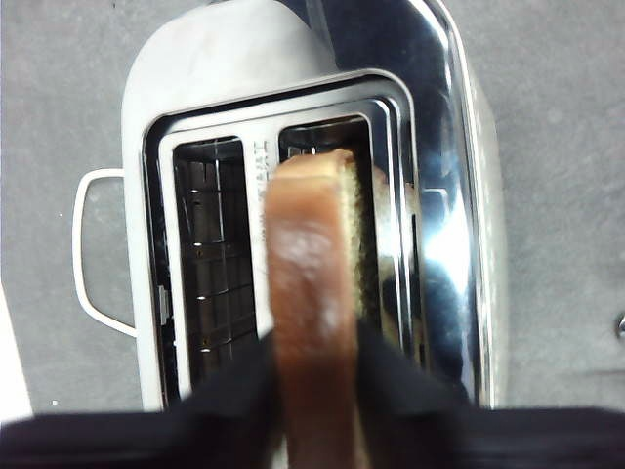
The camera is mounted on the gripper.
depth to the point at x=180, y=55:
183 millimetres
real distance the point at x=333, y=423 to the point at x=531, y=256:
250 millimetres
estimated 3D distance, the point at x=299, y=290 to the point at x=113, y=404:
489 millimetres
lens-to-point at x=344, y=376 distance:
92 millimetres
farthest of the point at x=333, y=423 and the point at x=113, y=404:
the point at x=113, y=404
